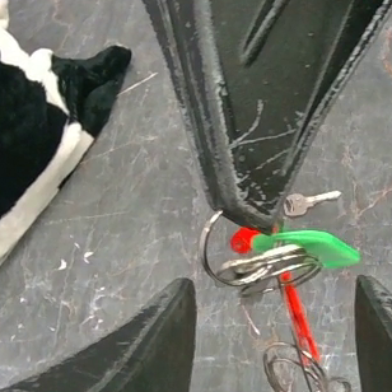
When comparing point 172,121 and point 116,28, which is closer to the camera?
point 172,121

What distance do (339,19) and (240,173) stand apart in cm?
4.8

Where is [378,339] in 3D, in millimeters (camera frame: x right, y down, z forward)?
(35, 28, 102)

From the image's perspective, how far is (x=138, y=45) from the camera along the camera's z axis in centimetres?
70.0

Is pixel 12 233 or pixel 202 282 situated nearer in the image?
pixel 202 282

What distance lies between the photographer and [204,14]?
11.4cm

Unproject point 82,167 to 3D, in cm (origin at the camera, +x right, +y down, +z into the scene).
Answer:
(-11.6, -2.9, 60.0)

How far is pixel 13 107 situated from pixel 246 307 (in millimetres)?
269

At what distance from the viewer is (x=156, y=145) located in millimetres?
590

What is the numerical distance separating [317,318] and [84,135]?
316 mm

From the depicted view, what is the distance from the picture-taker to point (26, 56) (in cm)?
56.4

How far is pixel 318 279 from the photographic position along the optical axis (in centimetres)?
44.7

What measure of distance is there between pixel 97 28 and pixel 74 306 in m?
0.396

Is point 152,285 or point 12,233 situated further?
point 12,233

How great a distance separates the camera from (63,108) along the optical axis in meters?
0.567

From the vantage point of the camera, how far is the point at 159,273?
0.496m

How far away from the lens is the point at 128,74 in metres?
0.670
